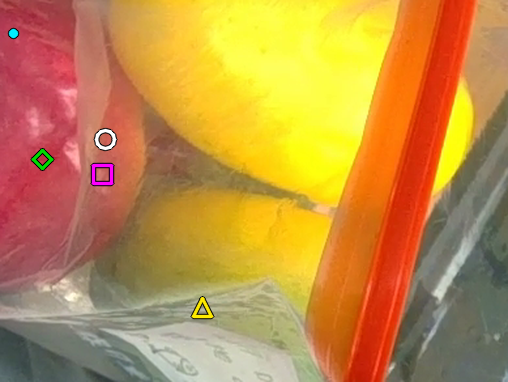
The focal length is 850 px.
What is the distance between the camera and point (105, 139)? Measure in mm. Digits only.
183
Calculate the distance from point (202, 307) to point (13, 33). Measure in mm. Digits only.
66
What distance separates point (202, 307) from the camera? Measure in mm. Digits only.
189
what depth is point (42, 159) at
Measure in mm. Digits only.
175
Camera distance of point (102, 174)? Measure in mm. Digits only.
183
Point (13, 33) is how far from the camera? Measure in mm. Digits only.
176
